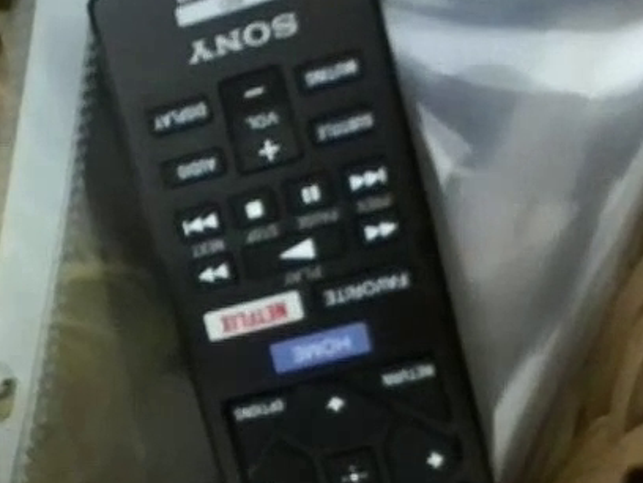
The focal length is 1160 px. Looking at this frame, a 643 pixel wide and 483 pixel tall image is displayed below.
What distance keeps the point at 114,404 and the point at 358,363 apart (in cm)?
4.2

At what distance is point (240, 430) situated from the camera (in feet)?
0.634

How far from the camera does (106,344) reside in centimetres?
19.5

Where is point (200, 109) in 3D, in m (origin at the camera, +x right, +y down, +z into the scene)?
(-0.019, -0.021, 0.185)

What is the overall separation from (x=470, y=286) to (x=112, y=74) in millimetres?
71

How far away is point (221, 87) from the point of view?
18.5 centimetres

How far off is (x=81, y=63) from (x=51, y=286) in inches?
1.48

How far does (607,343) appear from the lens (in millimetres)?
215

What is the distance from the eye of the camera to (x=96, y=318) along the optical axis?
19.3 cm

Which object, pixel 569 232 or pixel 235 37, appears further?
pixel 569 232

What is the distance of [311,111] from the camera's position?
18.7cm

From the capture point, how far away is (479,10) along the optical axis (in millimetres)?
200

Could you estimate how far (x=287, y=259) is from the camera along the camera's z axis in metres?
0.189

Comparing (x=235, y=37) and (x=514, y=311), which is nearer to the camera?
(x=235, y=37)

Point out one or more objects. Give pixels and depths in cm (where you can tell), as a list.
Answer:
- black Sony remote (322, 291): 19.0 cm
- clear plastic sleeve (544, 82)

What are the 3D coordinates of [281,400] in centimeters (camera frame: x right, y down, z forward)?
(-0.7, 2.6, 19.2)

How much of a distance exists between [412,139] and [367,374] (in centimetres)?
3.8
